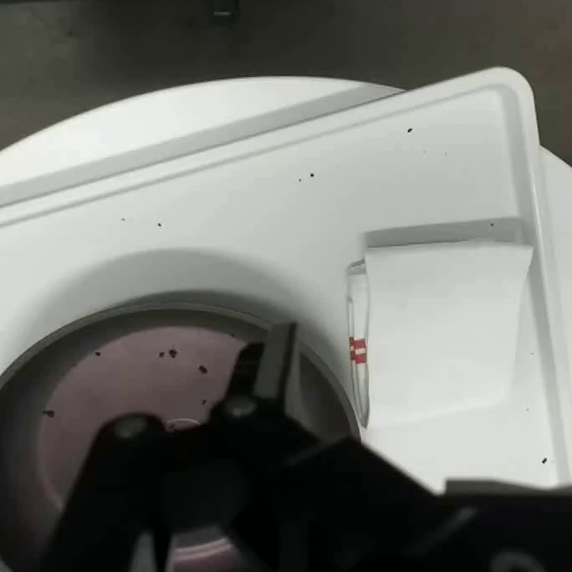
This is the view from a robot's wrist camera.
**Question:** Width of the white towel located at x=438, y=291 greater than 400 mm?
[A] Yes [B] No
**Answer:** [B] No

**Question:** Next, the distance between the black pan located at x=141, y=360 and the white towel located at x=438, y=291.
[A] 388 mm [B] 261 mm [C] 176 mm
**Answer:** [B] 261 mm

